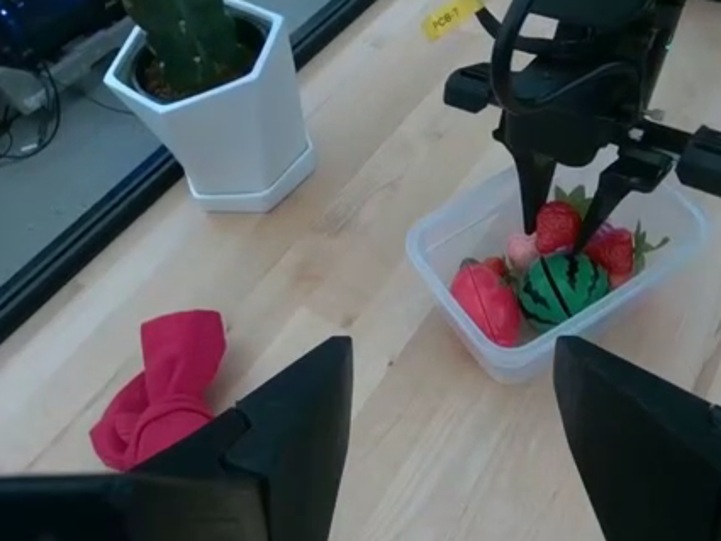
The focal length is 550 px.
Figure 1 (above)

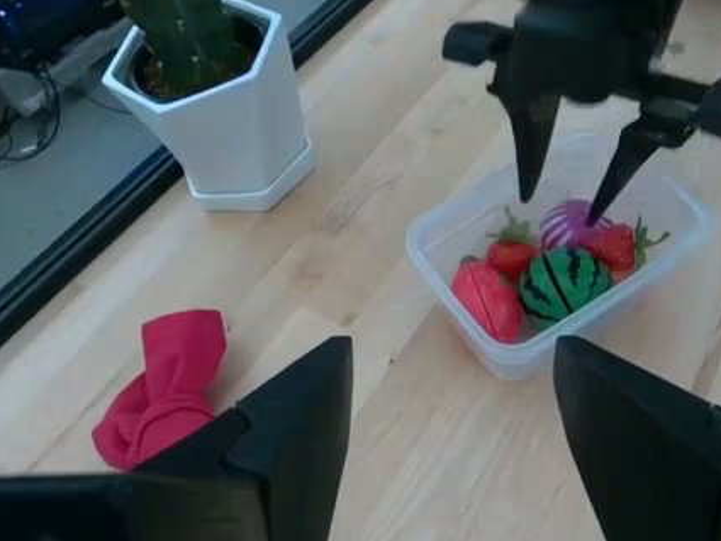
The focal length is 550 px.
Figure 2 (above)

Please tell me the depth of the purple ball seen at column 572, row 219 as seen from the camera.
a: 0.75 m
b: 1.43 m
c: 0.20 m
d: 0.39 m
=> d
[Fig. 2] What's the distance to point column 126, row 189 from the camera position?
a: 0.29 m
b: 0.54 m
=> b
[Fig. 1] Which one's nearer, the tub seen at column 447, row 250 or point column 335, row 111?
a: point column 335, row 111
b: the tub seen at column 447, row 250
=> b
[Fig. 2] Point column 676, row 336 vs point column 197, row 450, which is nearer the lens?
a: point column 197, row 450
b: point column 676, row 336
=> a
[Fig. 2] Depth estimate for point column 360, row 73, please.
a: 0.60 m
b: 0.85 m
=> a
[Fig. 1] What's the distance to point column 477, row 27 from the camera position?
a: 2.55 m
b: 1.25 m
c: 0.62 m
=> c
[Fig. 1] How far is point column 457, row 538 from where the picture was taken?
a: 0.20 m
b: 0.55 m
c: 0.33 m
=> c
